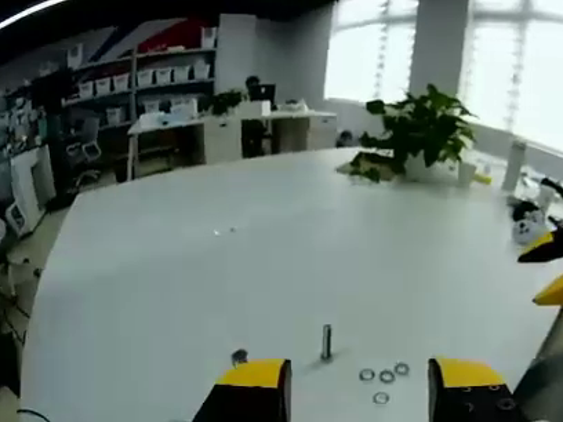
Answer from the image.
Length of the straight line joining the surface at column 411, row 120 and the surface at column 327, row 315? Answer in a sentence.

Measured in 3D, the distance from the surface at column 411, row 120 to the surface at column 327, row 315 is 0.763 m.

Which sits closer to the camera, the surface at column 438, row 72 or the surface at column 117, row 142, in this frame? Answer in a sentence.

Between the surface at column 438, row 72 and the surface at column 117, row 142, the lens is nearest to the surface at column 438, row 72.

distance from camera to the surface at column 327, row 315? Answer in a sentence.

The z-distance from the camera to the surface at column 327, row 315 is 0.395 m.

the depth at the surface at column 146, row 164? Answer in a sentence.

Seen from the camera, the surface at column 146, row 164 lies at a depth of 3.874 m.

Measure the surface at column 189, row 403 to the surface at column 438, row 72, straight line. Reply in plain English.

Straight-line distance, the surface at column 189, row 403 to the surface at column 438, row 72: 2.972 m.

